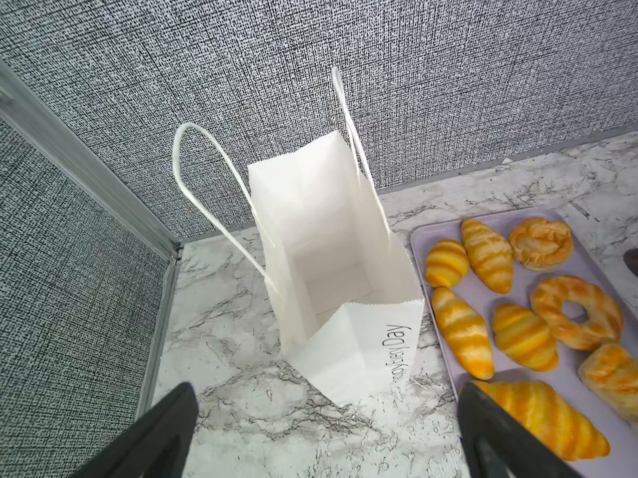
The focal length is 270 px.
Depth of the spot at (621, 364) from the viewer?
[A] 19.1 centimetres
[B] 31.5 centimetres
B
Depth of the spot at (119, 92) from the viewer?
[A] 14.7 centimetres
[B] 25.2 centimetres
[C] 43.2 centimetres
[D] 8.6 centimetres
C
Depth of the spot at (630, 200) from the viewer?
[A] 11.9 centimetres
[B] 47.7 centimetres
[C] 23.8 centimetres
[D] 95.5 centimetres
B
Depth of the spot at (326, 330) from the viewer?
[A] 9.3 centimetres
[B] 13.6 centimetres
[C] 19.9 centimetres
C
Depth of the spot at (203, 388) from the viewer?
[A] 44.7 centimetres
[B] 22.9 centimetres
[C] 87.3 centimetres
A
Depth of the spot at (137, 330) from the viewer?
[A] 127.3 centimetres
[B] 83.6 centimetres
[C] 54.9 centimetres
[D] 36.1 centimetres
C
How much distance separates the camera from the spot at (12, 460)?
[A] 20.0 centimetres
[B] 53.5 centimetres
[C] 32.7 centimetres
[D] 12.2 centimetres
C
